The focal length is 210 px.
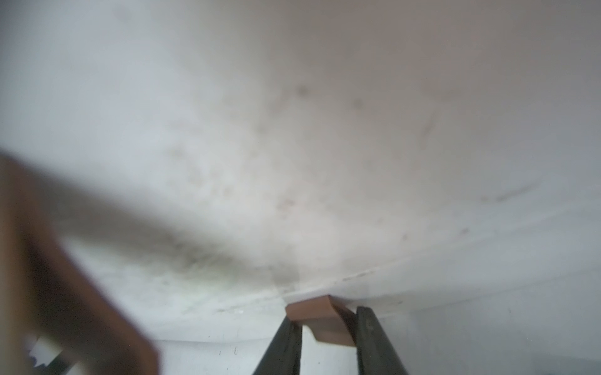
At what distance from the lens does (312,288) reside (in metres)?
0.08

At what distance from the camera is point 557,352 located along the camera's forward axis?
73 millimetres

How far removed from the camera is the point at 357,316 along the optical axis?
0.275 ft

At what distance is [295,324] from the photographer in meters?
0.08

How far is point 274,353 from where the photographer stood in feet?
0.21
